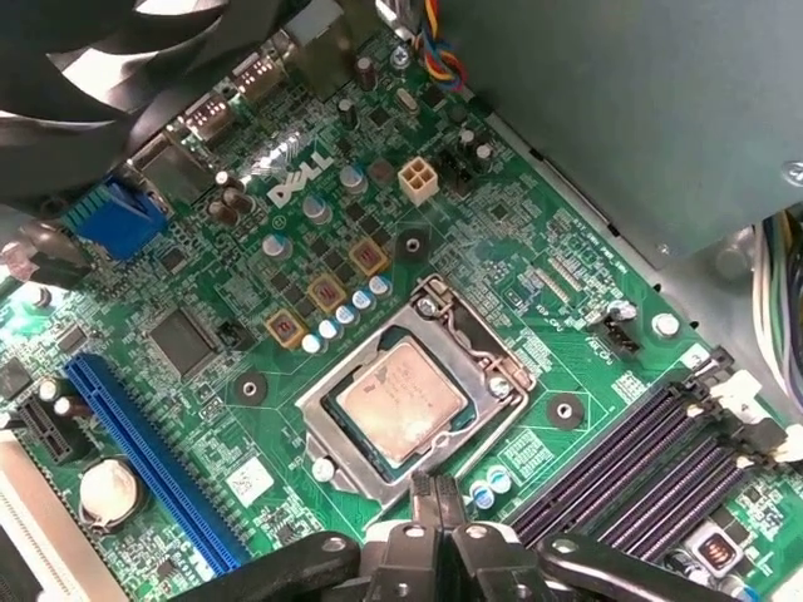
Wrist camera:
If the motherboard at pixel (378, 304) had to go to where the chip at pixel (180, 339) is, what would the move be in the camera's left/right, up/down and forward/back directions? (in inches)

left by 2.7 inches, down by 0.5 inches and forward by 0.2 inches

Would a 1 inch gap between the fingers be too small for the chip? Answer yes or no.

no

